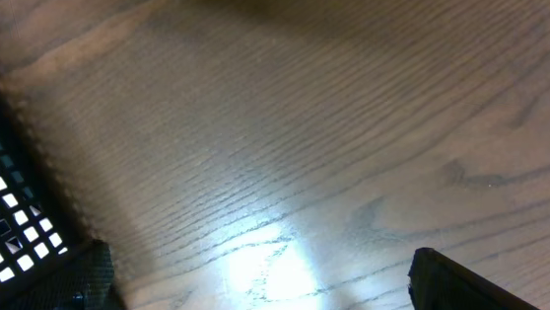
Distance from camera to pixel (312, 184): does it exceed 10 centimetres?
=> yes
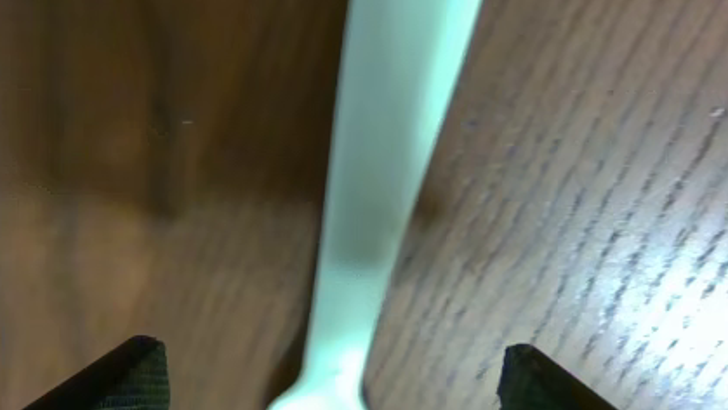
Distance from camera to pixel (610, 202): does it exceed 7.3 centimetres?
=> yes
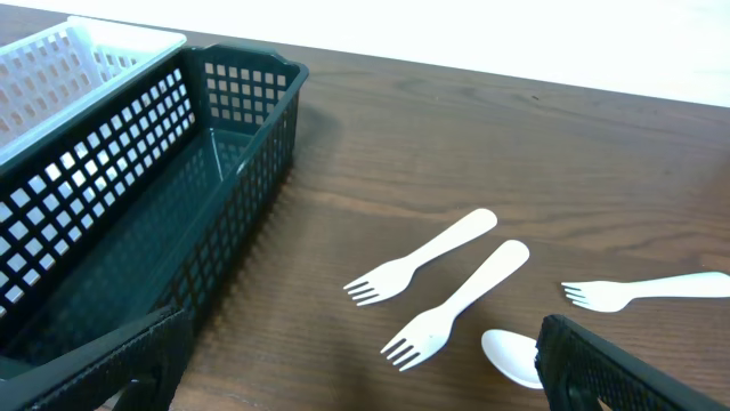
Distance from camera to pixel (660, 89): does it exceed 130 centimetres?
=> no
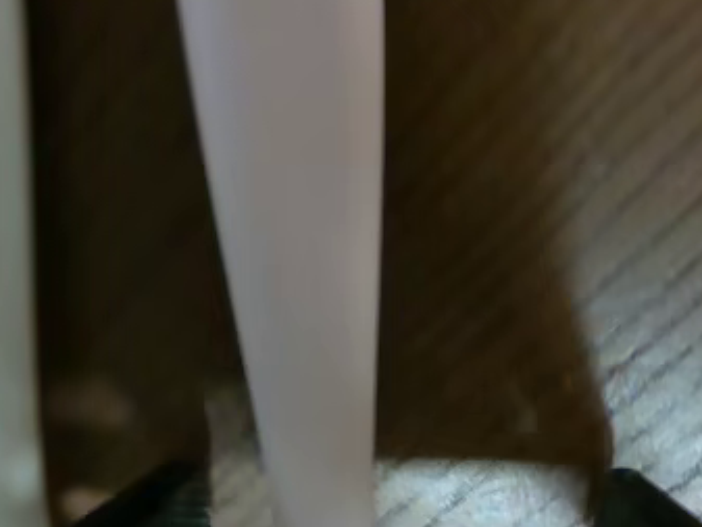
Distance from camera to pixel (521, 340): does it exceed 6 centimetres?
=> yes
